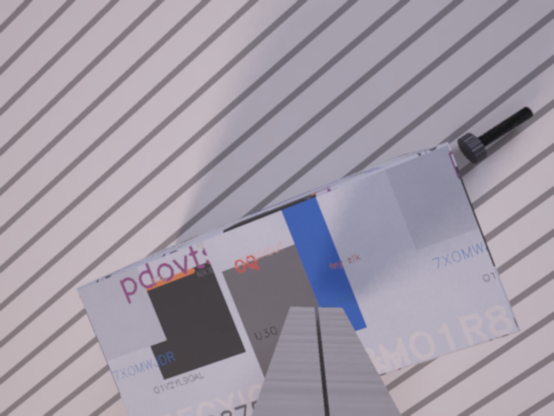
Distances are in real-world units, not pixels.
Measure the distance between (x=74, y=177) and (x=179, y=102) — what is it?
0.073 m

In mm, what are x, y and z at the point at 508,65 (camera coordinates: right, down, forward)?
(110, -68, 192)

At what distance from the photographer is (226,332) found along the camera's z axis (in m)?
0.128

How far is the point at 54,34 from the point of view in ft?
0.717

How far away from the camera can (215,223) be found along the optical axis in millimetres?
216

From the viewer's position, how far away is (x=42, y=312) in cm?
23.2

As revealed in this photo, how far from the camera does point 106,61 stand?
0.709 ft

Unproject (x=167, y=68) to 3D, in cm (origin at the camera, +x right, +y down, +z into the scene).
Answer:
(-5.7, -7.3, 21.2)

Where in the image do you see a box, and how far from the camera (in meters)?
(303, 253), 0.123 meters

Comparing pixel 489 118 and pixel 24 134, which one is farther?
pixel 24 134

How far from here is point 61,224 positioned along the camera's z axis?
0.744ft

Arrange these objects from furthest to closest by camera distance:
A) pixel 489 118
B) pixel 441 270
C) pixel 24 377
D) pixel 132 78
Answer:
pixel 24 377
pixel 132 78
pixel 489 118
pixel 441 270

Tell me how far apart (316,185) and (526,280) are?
0.113 meters

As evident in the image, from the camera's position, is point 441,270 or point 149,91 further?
point 149,91

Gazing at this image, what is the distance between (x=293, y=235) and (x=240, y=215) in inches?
3.72

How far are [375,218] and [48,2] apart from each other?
0.700 feet

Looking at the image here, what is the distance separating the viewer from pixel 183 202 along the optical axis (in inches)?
8.54

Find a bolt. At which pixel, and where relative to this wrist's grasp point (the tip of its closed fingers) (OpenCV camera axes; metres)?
(477,145), offset (0.080, -0.061, 0.071)

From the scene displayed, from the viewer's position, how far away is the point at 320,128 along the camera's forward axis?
0.673 ft
